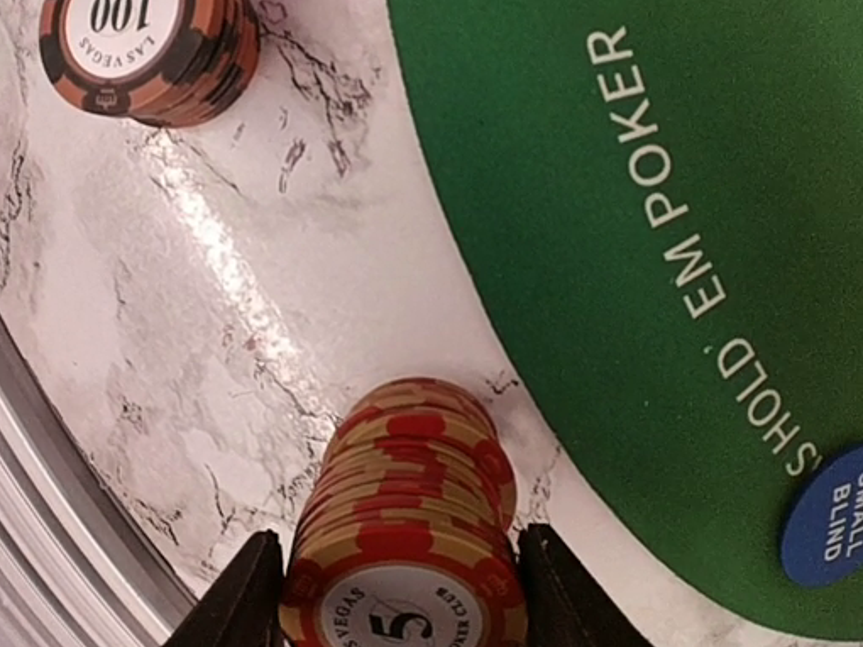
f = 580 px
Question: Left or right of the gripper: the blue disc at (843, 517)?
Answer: Right

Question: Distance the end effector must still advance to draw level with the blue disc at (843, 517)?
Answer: 1.8 centimetres

